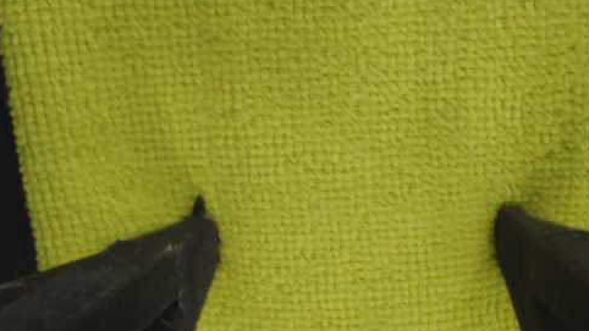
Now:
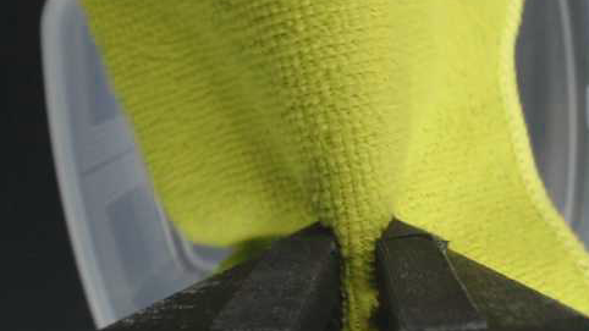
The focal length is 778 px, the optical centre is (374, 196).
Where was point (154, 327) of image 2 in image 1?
on the gripper
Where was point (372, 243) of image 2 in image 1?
moved
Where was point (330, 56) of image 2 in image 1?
out of view
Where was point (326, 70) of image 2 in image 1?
out of view
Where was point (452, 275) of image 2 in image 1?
on the gripper
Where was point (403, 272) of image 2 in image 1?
on the gripper
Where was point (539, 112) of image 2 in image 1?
out of view
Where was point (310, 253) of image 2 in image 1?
on the gripper
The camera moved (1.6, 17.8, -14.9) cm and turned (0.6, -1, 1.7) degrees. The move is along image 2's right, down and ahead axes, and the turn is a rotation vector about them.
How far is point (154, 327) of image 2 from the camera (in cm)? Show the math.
In image 1: it moves with the camera, so can't triangulate
Depth by eye ≈ 9.6 cm
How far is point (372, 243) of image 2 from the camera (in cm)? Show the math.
In image 1: it moved, so can't triangulate
Depth by eye ≈ 14.1 cm
